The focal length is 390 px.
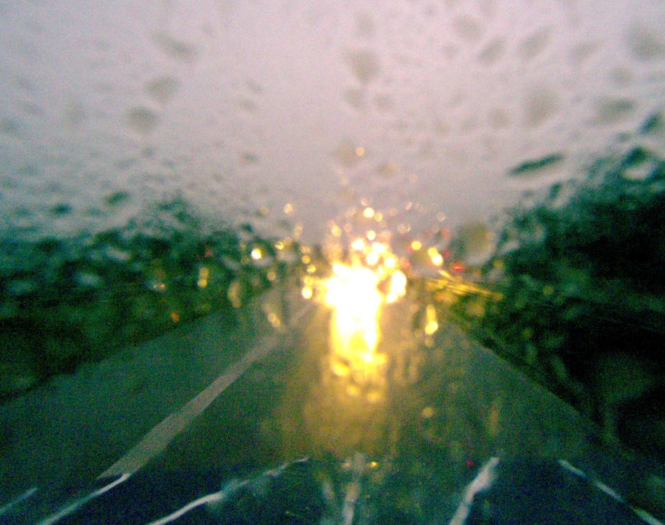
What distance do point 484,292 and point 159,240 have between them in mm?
42289

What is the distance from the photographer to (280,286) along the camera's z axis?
25.8 m

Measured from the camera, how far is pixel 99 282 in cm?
3423

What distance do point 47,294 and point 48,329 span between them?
2418 cm

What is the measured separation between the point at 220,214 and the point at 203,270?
22.3 feet

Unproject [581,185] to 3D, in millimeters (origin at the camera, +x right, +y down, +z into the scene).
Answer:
(29802, -9177, 44606)

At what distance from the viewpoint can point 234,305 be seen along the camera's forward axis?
15809mm

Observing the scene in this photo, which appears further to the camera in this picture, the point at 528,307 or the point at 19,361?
the point at 19,361

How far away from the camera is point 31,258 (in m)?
36.6

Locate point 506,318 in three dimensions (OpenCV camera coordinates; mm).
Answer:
(3963, 1278, 8611)

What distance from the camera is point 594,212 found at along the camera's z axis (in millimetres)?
35137

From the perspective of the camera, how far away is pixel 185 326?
11.2m

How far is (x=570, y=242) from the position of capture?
3468 cm

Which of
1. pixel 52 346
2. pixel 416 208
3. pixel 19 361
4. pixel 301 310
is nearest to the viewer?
pixel 416 208

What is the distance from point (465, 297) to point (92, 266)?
3543 centimetres

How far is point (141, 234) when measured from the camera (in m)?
44.3

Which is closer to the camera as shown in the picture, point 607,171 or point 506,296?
point 506,296

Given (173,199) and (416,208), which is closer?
(416,208)

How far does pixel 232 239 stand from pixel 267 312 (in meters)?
15.1

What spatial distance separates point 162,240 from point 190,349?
41290 millimetres

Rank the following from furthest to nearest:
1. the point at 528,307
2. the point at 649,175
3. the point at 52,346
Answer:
the point at 649,175, the point at 52,346, the point at 528,307

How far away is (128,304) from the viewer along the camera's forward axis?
18296 mm

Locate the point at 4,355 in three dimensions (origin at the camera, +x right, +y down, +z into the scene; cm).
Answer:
(-702, 200, 912)
